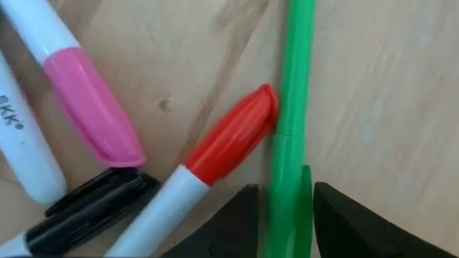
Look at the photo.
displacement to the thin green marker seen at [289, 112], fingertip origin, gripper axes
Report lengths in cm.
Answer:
right by 0.2, up by 2.8, forward by 0.5
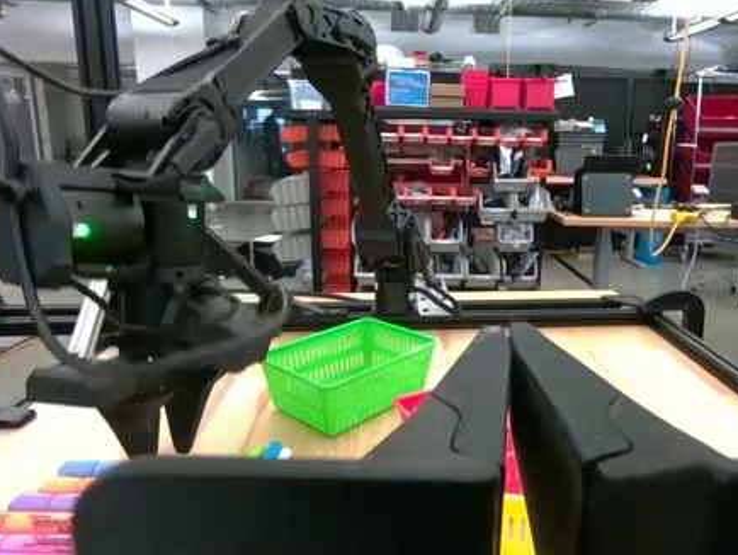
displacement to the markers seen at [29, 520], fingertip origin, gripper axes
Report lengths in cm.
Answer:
left by 28.2, down by 23.3, forward by 17.4
